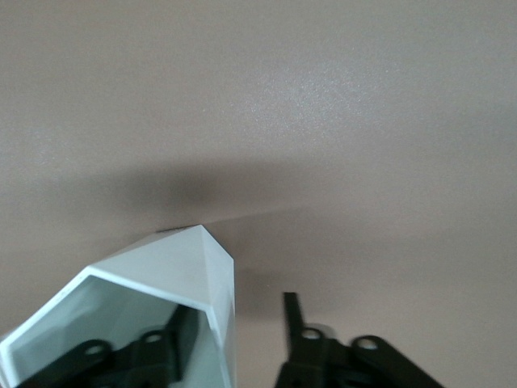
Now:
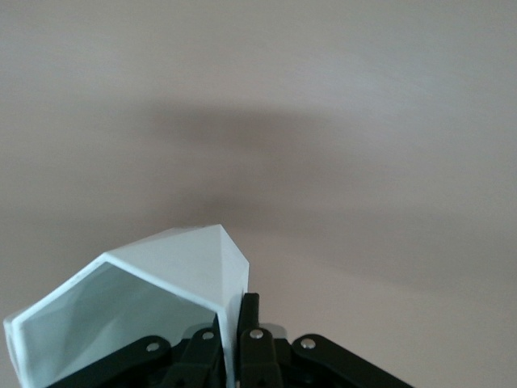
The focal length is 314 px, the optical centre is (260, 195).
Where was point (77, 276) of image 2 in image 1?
moved
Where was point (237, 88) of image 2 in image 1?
[38, 59]
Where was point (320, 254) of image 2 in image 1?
[238, 272]
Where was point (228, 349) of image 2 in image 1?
on the gripper
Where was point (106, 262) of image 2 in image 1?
moved
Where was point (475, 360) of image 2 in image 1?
[504, 359]
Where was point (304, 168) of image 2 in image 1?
[172, 151]
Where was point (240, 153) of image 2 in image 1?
[74, 156]
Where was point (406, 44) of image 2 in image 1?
out of view
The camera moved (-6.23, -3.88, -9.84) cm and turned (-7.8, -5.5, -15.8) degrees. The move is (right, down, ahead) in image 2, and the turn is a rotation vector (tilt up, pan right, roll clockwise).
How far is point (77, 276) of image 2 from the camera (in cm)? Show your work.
Same point in image 1: it moved, so can't triangulate
Estimated depth ≈ 14.8 cm
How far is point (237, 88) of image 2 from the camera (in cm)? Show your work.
Same point in image 1: (38, 59)
Lens distortion: small
Corrected for the turn = (38, 59) rotated by (7.8, 5.5, 15.8) degrees = (115, -40)
Shift in y = -40 − 88 = -128 px
Pixels from centre = -40 − 195 = -235 px
Depth = (focal length × move down − pixels from centre × move ahead) / shift = (314 × (-3.88) − (-235) × (-9.84)) / (-128) = (-1218.32 − 2312.4) / (-128) = -3530.72 / (-128) = 27.6 cm
